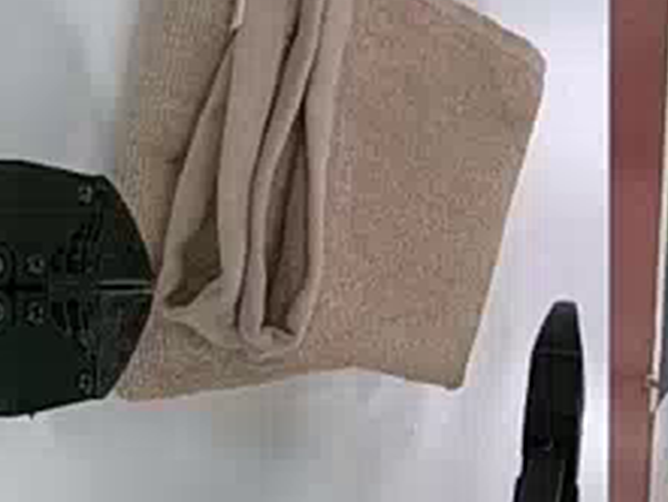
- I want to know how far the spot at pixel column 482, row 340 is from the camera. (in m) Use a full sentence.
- The distance between the lens and the spot at pixel column 482, row 340 is 0.451 meters.
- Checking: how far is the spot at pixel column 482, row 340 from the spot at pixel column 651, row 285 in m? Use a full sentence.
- The 3D distance between the spot at pixel column 482, row 340 and the spot at pixel column 651, row 285 comes to 3.054 meters.
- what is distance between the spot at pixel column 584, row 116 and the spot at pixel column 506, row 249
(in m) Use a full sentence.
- The spot at pixel column 584, row 116 and the spot at pixel column 506, row 249 are 0.133 meters apart.
